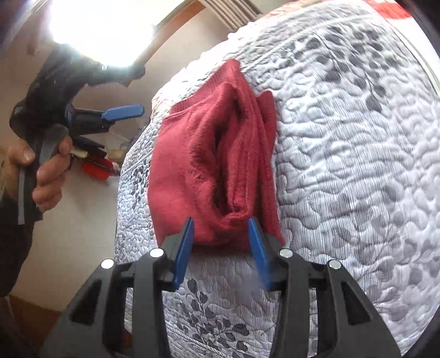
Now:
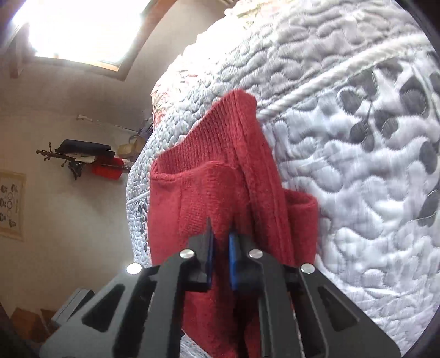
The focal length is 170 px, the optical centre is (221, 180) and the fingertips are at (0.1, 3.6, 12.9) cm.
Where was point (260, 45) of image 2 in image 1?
[247, 43]
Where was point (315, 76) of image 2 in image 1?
[270, 50]
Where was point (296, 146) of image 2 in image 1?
[261, 78]
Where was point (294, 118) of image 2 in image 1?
[260, 67]
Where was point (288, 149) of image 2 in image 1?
[257, 80]
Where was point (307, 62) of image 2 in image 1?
[268, 46]
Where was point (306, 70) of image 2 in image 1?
[267, 49]
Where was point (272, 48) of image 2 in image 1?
[253, 42]
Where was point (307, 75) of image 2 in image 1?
[267, 50]
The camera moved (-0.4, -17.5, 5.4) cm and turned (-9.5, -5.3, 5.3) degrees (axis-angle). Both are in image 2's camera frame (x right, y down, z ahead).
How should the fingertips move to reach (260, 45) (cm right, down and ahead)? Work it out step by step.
Same point in image 1: (247, 43)
Lens distortion: too large to triangulate
Estimated depth ≈ 15.8 cm
Right of the camera ≈ 4.8 cm
Down from the camera ≈ -16.9 cm
Offset = (right, down, depth) − fingertips = (4.8, -16.9, 15.8) − (0.1, 3.6, 12.9) = (4.7, -20.5, 2.9) cm
Between the fingers? no
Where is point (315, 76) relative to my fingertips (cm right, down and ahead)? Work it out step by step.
Same point in image 1: (270, 50)
Lens distortion: too large to triangulate
Estimated depth ≈ 12.3 cm
Right of the camera ≈ 9.1 cm
Down from the camera ≈ -10.1 cm
Offset = (right, down, depth) − fingertips = (9.1, -10.1, 12.3) − (0.1, 3.6, 12.9) = (9.0, -13.7, -0.6) cm
Between the fingers? no
